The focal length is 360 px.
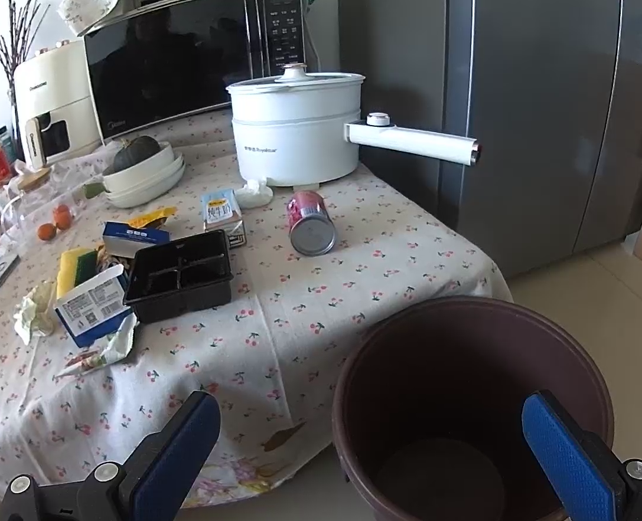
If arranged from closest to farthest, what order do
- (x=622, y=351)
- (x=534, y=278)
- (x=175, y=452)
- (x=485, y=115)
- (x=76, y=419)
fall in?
(x=175, y=452), (x=76, y=419), (x=485, y=115), (x=622, y=351), (x=534, y=278)

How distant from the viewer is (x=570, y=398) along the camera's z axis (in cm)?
28.9

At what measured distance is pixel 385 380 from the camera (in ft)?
1.183

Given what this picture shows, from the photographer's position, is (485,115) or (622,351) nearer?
(485,115)

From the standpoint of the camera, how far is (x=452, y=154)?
0.470m

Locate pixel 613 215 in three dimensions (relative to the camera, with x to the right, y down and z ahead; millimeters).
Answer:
(807, -147, 773)

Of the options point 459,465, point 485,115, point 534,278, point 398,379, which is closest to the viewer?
point 398,379

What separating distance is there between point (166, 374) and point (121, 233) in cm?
20.3

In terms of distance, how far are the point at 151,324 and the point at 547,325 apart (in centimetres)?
40.5

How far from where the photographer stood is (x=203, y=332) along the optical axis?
31.9 centimetres

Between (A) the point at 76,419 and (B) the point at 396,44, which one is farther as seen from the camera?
(B) the point at 396,44

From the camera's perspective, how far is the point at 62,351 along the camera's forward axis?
333 millimetres

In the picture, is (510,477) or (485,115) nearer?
(510,477)

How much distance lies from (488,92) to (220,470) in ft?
2.080

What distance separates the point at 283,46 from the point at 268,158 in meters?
0.288

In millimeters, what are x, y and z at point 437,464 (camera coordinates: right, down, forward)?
(163, 297, 448)

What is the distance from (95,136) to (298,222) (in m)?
0.669

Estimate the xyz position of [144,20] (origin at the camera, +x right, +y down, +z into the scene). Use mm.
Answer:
(-359, -466, 534)

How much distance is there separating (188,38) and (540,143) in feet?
2.303

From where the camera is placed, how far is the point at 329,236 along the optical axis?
409 millimetres

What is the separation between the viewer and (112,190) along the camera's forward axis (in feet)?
1.961

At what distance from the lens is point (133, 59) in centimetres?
57.2

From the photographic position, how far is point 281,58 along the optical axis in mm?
660
